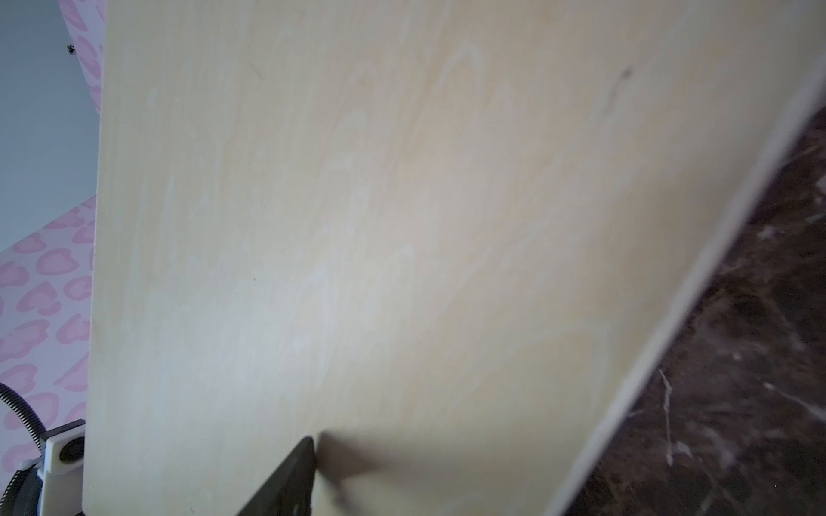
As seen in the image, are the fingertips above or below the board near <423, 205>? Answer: below
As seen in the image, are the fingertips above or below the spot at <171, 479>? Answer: above
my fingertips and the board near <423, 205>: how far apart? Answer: roughly 68 millimetres
